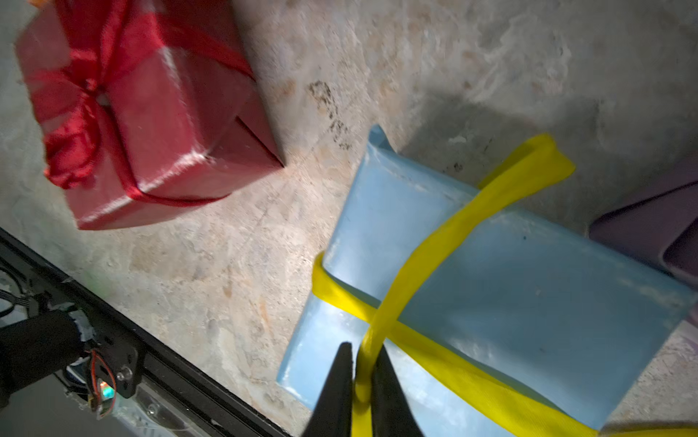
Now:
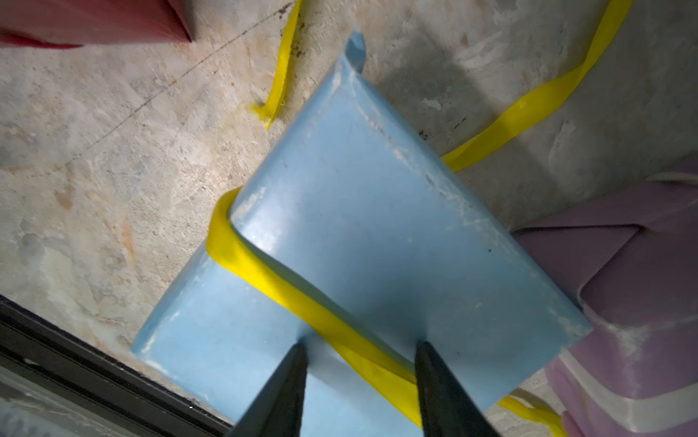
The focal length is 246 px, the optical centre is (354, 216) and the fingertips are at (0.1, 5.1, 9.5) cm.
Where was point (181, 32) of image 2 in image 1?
[278, 164]
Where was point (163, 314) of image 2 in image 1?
[293, 346]
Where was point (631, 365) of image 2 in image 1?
out of view
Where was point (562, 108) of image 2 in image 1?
[588, 93]
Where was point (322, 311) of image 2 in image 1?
[396, 322]
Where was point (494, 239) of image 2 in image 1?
[525, 227]
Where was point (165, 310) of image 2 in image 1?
[294, 343]
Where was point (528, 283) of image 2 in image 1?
[582, 259]
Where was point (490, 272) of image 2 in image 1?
[534, 256]
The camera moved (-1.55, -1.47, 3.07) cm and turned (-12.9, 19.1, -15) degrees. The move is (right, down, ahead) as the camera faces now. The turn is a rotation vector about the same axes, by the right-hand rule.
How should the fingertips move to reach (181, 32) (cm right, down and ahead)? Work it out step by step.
Same point in image 1: (278, 164)
Lens distortion: small, but non-square pixels can throw off triangulation
Depth by eye ≈ 12.6 cm
Right of the camera ≈ -9.0 cm
Down from the camera ≈ -8.8 cm
From the fingertips = (right, down, depth) - fingertips = (-9.0, -8.8, 12.6) - (0.1, 5.1, 9.5) = (-9.1, -13.9, 3.1) cm
Between the fingers? no
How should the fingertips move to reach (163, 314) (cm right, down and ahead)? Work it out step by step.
Same point in image 1: (293, 346)
Lens distortion: small, but non-square pixels can throw off triangulation
Depth by eye ≈ 9.1 cm
Right of the camera ≈ -7.2 cm
Down from the camera ≈ 3.4 cm
From the fingertips = (right, down, depth) - fingertips = (-7.2, 3.4, 9.1) - (0.1, 5.1, 9.5) = (-7.3, -1.7, -0.4) cm
Between the fingers? no
